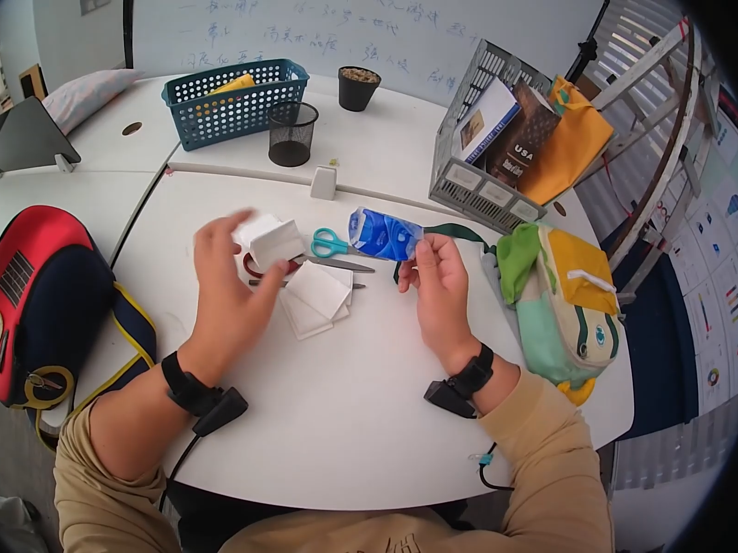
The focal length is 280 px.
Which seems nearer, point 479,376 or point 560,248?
point 479,376

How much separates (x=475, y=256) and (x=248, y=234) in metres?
0.396

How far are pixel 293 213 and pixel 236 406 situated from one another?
310 millimetres

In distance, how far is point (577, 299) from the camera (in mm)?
385

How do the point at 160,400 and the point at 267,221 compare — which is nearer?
the point at 160,400

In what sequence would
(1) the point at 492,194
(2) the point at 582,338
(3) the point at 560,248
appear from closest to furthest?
(2) the point at 582,338 → (3) the point at 560,248 → (1) the point at 492,194

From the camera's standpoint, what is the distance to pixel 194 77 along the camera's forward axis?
403mm

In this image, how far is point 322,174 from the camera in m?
0.440

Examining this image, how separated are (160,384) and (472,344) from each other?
1.177 ft

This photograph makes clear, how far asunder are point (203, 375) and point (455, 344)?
286mm

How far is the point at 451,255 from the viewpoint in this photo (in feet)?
1.160

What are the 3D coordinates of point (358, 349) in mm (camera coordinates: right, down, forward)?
(-13, 96, 365)

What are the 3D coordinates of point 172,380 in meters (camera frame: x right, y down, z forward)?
(-0.190, 0.106, 0.215)

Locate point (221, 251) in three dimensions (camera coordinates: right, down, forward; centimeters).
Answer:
(-15.4, -2.6, 26.6)

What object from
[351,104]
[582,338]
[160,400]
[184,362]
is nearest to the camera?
[160,400]

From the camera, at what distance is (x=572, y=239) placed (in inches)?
16.92

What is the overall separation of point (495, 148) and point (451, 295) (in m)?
0.360

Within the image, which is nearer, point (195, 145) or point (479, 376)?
point (479, 376)

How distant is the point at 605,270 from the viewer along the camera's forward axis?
423mm

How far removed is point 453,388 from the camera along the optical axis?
34.0 cm

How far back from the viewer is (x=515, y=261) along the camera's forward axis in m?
0.437

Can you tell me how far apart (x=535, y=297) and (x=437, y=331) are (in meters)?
0.246

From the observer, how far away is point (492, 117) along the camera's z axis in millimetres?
423
